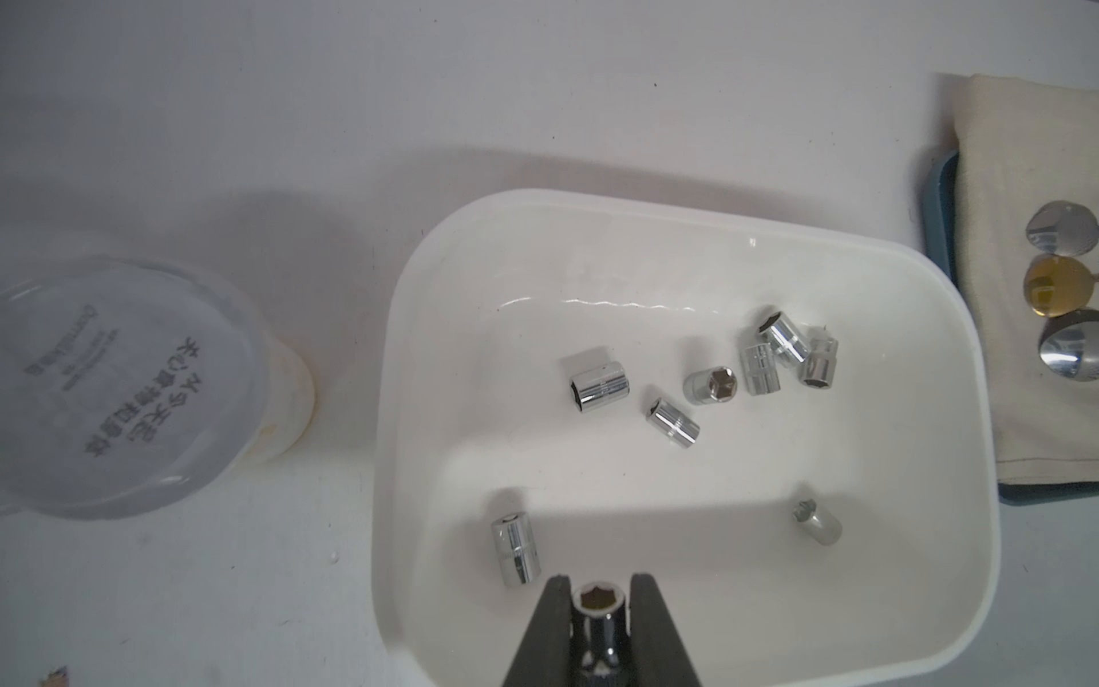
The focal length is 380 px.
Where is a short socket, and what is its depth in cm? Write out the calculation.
Location: (711, 385)
Edge pixels: (684, 391), (736, 381)
Size in pixels = sqrt((736 - 684)**2 + (391 - 381)**2) = 53 px
Physical size ~ 2.6 cm
Depth = focal length * physical size / size in pixels = 380 * 2.6 / 53 = 18.6 cm
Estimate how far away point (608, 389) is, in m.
0.192
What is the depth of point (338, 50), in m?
0.198
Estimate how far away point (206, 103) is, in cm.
18.1
